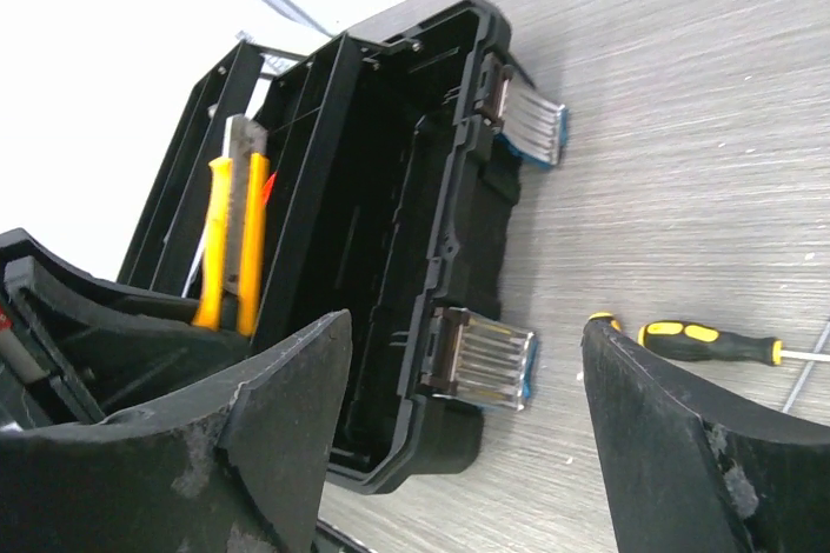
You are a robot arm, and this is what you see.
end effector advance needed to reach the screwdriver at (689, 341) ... 0.09 m
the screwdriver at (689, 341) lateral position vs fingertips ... Right 0.14 m
